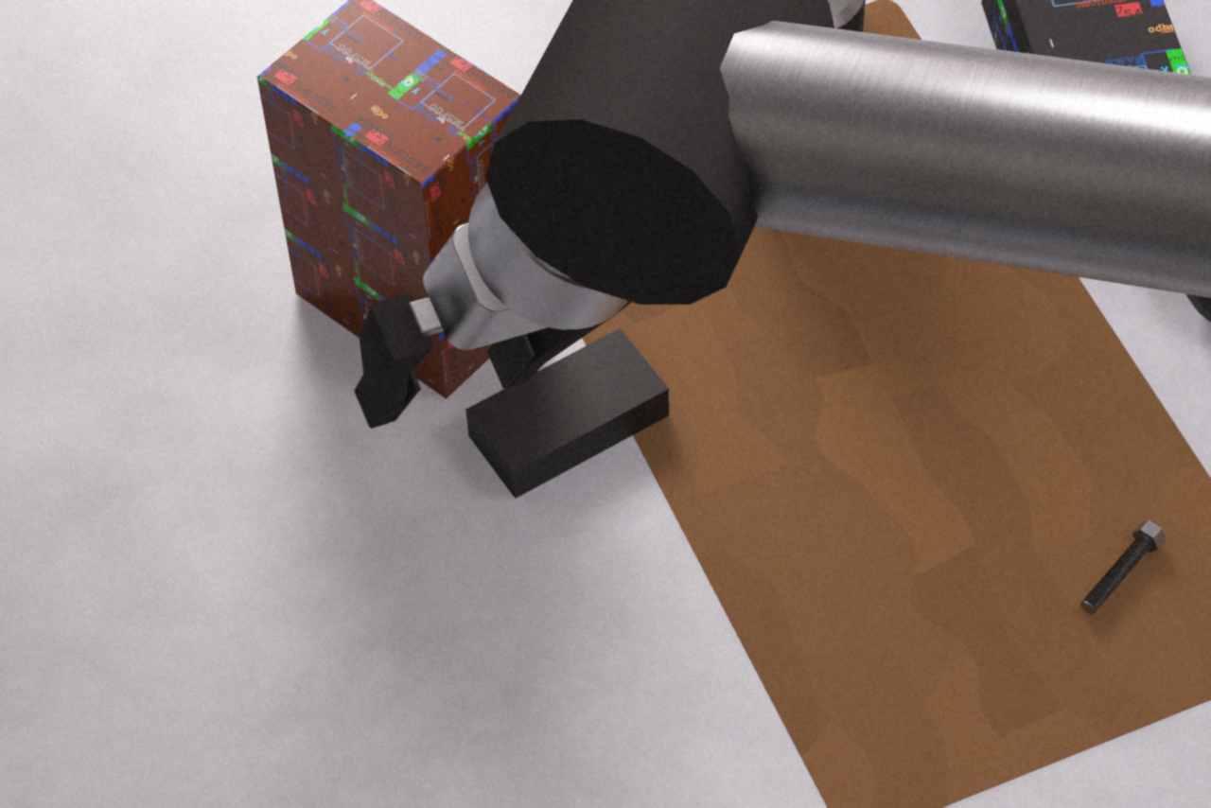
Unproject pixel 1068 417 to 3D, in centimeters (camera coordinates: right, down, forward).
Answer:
(22.0, 0.7, 134.8)

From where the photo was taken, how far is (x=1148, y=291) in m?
1.39

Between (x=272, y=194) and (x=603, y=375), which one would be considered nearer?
(x=603, y=375)

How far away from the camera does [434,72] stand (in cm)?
126.6

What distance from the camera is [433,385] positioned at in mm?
1360

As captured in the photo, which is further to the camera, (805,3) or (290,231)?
(290,231)

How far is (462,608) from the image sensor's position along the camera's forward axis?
4.248 ft

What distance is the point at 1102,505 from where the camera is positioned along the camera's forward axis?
1.32 m

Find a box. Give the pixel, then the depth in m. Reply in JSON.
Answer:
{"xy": [378, 165], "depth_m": 1.244}

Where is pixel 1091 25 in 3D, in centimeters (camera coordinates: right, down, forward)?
(24.2, -18.9, 141.5)

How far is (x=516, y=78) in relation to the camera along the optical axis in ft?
4.85

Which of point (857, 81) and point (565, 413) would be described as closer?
point (857, 81)

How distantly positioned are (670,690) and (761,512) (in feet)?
0.34

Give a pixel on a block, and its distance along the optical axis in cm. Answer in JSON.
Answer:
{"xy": [568, 412], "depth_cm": 132.8}

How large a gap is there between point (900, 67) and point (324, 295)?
53.2 centimetres

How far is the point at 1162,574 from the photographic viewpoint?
1.30 metres

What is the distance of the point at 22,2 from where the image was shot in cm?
151.6

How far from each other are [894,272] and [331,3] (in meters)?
0.34

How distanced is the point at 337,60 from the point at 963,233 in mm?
453
